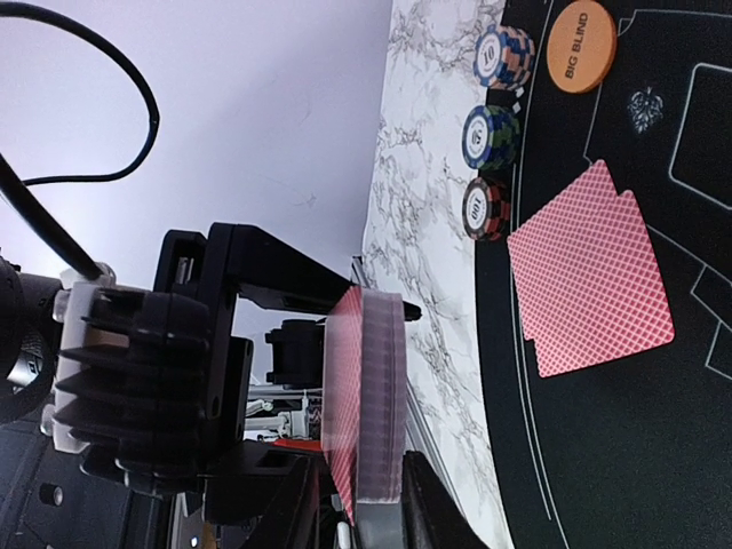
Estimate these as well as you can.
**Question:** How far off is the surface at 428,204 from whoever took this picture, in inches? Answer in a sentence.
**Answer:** That's 14.2 in.

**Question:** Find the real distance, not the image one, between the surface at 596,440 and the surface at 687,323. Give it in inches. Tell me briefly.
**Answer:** Looks like 2.8 in.

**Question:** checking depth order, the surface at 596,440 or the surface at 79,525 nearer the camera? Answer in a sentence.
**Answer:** The surface at 596,440 is nearer.

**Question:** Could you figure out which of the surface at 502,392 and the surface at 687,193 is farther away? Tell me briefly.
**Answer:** The surface at 502,392, by depth.

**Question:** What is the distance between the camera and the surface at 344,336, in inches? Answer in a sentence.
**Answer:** It's about 5.0 in away.

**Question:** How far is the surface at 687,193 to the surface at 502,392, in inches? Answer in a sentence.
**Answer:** That's roughly 6.3 in.

